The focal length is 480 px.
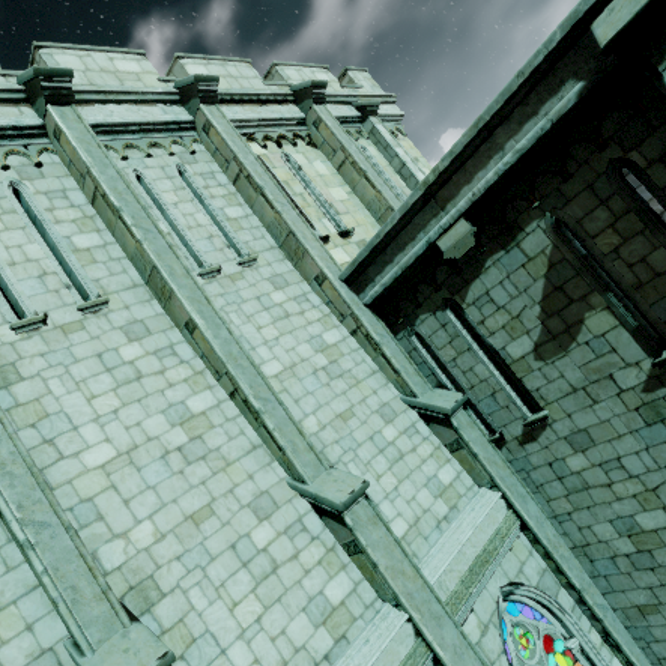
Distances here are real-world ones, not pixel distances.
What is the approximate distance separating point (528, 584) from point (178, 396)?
650cm

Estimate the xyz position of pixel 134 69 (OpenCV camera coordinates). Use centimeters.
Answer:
(-418, -542, 1031)

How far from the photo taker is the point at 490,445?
29.5 feet

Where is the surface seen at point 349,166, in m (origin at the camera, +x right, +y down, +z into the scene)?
(0.33, -4.13, 12.85)

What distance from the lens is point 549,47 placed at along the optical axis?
6.70 meters

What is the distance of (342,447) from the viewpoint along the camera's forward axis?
7.78m

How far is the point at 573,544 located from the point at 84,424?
829 cm

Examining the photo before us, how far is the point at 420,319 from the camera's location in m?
9.28

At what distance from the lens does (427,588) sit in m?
6.50

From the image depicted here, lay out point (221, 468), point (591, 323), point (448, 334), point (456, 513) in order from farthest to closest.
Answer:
point (448, 334) → point (456, 513) → point (591, 323) → point (221, 468)

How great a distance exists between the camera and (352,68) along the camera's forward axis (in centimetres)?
1648

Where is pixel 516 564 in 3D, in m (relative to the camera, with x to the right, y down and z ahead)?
(3.05, 3.90, 8.05)

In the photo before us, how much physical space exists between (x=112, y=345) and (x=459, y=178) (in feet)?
19.1

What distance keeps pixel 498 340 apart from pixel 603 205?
7.96 feet

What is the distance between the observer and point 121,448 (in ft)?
19.3

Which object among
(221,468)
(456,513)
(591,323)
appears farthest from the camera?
(456,513)

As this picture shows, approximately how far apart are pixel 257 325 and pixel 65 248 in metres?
3.29

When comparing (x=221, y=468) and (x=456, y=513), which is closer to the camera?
(x=221, y=468)

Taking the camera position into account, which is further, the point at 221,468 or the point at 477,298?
the point at 477,298

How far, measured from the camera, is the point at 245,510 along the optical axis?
20.5ft

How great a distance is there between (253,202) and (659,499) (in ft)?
28.7

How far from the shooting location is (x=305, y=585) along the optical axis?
6.03 m
